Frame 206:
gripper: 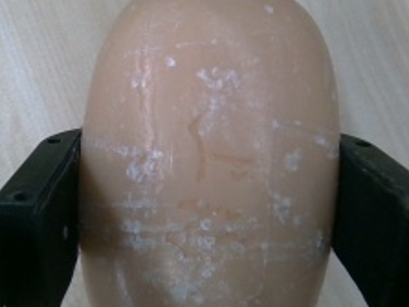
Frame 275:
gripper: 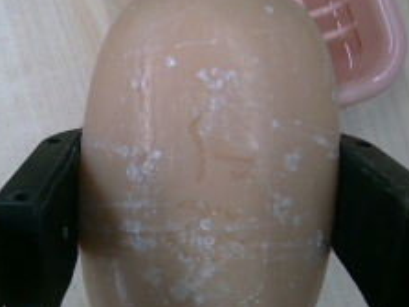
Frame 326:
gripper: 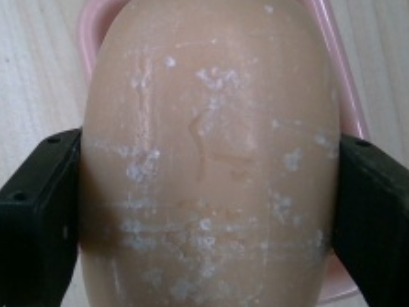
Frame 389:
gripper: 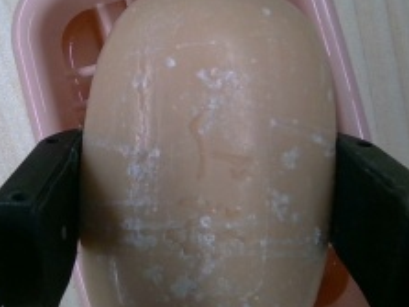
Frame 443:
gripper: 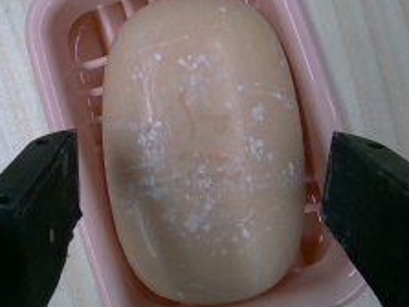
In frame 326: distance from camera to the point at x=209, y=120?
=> I'd estimate 7.3cm.
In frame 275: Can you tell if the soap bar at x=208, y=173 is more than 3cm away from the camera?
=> yes
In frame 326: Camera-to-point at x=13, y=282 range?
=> It's roughly 6.7cm from the lens.
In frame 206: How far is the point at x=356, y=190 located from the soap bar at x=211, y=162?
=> Somewhere around 3.1cm.
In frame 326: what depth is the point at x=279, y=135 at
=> Close to 7.5cm.
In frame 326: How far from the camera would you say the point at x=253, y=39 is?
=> It's 7.5cm away.
